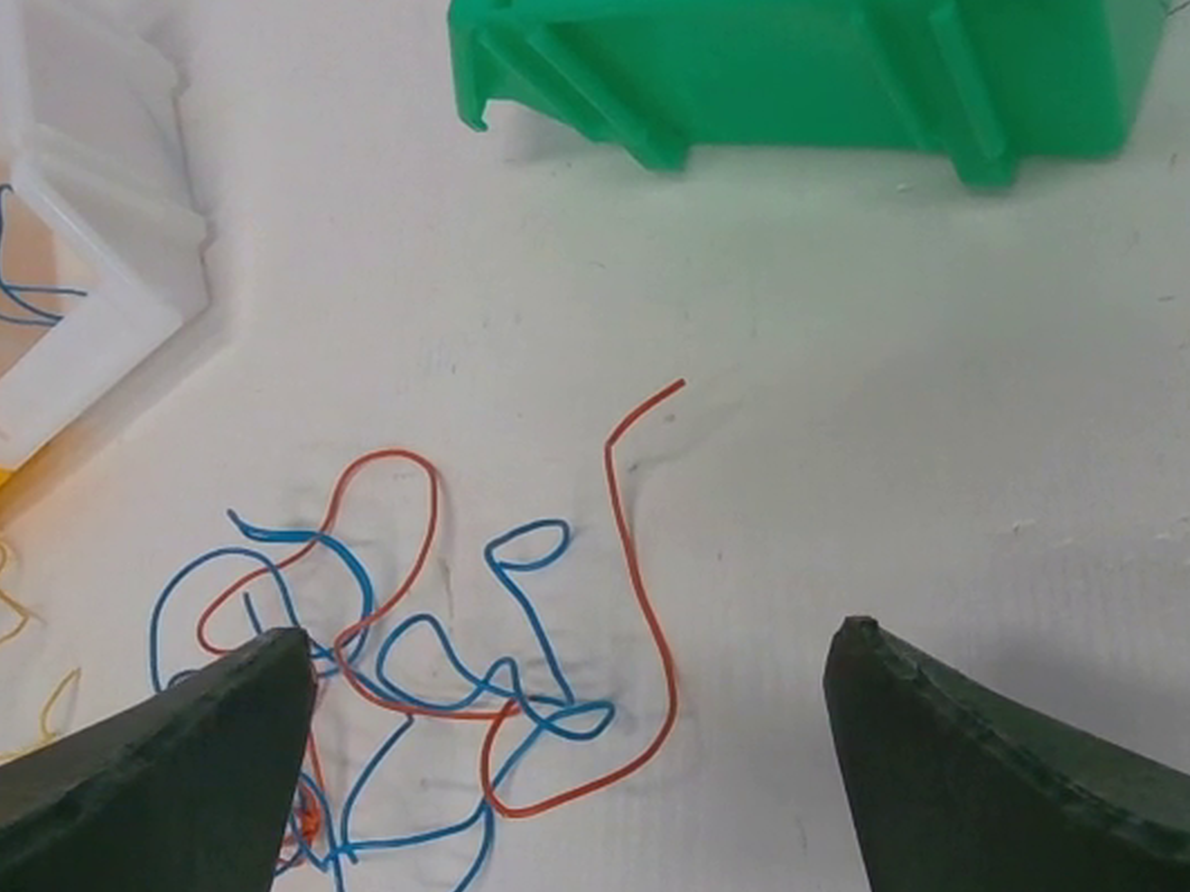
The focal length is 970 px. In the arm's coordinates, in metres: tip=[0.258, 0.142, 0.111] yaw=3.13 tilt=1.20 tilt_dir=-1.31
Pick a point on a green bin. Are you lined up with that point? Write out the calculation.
Green bin: pixel (989, 70)
Spot straight below the gripper: (810, 681)
Gap right in the picture ≈ 0.062 m
Gap up in the picture ≈ 0.108 m
Picture right, in the arm's axes = (cos(yaw), sin(yaw)) = (cos(3.13), sin(3.13)) = (-1.000, 0.012)
Picture up, in the arm's axes = (-sin(yaw), cos(yaw)) = (-0.012, -1.000)
Move = gap right × picture right + gap up × picture up = 0.062 × (-1.000, 0.012) + 0.108 × (-0.012, -1.000) = (-0.063, -0.107) m
Target = tip + move = (0.258, 0.142) + (-0.063, -0.107) = (0.195, 0.035) m
Length of the move = √((-0.063)² + (-0.107)²) = 0.124 m
Lined up (within 0.02 m)? 0.124 ≥ 0.02, so no
